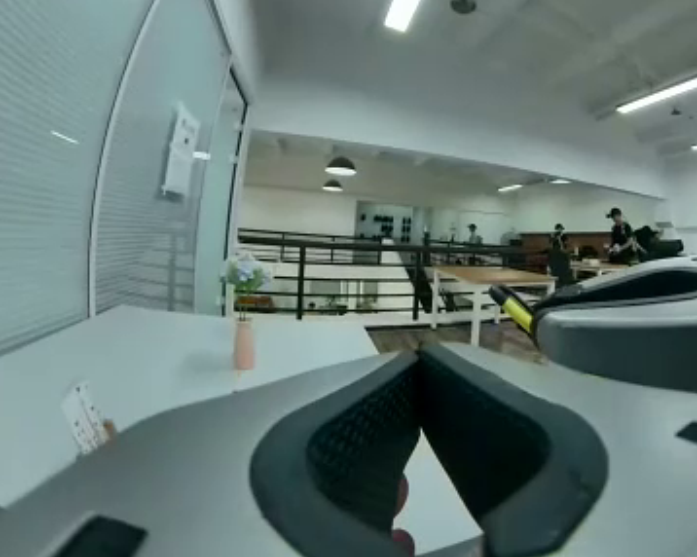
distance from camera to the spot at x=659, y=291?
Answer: Depth: 0.11 metres.
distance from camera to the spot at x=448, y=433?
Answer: Depth: 0.10 metres.
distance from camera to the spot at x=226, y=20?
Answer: Depth: 1.52 metres.
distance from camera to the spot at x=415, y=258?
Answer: Depth: 4.45 metres.
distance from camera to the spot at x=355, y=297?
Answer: Depth: 4.22 metres.
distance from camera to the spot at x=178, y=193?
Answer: Depth: 1.67 metres.
